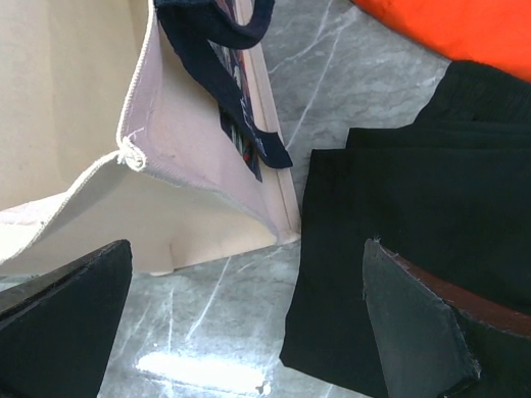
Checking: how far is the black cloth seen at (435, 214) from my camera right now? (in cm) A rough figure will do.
31
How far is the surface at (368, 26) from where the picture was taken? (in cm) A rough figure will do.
39
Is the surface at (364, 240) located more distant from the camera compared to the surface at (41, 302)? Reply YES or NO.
YES
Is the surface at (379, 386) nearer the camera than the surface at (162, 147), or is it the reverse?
surface at (162, 147)
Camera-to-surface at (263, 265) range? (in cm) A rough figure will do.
36
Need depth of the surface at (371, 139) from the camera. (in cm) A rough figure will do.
34
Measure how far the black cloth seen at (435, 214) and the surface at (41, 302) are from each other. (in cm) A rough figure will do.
29
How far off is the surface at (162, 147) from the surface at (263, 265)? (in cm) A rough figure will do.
23
